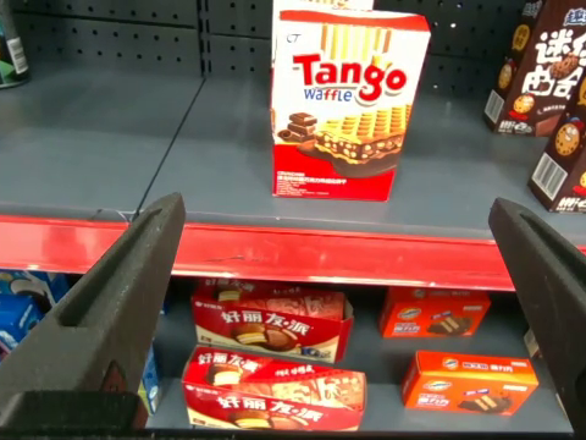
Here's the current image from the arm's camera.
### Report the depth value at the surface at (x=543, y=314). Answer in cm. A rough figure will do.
9 cm.

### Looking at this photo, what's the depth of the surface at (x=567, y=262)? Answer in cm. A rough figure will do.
9 cm.

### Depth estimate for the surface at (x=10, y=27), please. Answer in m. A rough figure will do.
0.42 m.

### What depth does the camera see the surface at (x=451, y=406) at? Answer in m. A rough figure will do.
0.59 m.

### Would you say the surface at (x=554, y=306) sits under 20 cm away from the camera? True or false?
True.

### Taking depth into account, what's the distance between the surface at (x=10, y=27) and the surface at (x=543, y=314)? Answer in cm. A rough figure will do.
52 cm.

